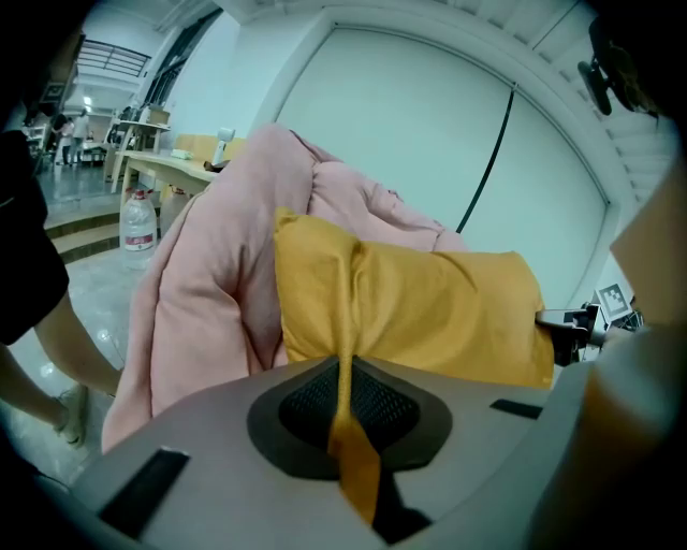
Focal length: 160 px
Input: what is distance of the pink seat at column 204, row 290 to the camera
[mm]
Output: 110
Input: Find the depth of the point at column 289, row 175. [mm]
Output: 210
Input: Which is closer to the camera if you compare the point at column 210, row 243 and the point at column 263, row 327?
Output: point at column 210, row 243
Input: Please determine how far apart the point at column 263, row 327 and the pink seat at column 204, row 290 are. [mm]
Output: 91
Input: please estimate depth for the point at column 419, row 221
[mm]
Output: 367
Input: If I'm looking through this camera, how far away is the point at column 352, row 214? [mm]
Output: 292
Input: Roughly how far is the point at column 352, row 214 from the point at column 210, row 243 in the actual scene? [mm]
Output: 237
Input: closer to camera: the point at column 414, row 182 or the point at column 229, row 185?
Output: point at column 229, row 185
